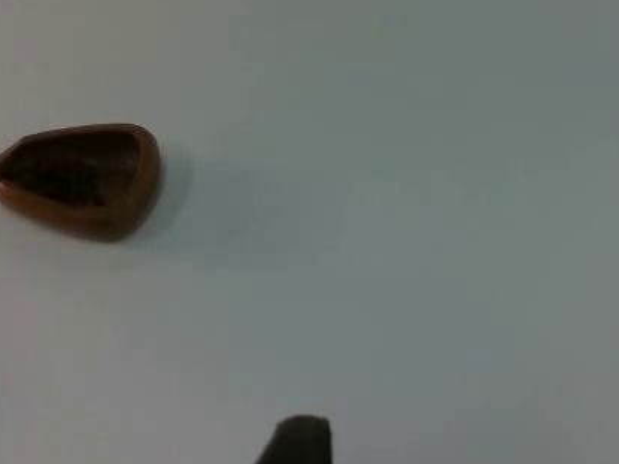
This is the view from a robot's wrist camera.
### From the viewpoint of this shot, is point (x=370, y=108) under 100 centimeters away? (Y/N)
Y

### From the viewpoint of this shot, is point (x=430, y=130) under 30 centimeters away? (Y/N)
N

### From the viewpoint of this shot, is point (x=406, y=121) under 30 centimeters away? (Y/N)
N

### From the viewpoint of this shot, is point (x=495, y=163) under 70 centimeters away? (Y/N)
Y

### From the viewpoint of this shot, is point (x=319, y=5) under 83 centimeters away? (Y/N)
Y

